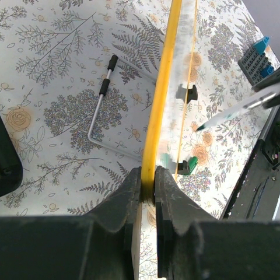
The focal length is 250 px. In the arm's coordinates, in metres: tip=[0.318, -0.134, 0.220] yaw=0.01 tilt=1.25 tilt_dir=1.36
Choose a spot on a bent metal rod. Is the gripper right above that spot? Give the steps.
Bent metal rod: at (94, 121)
Spot straight below the gripper: (60, 199)
Gap right in the image: about 0.033 m
Gap up in the image: about 0.112 m
Image right, in the arm's axes = (cos(yaw), sin(yaw)) = (cos(0.01), sin(0.01)) = (1.000, 0.010)
Image up, in the arm's axes = (-sin(yaw), cos(yaw)) = (-0.010, 1.000)
Move = gap right * image right + gap up * image up = 0.033 * (1.000, 0.010) + 0.112 * (-0.010, 1.000) = (0.032, 0.112) m
Goal = tip + move = (0.318, -0.134) + (0.032, 0.112) = (0.350, -0.022) m
Distance to move = sqrt(0.032^2 + 0.112^2) = 0.116 m
Lined up (within 0.02 m)? 0.116 >= 0.02, so no
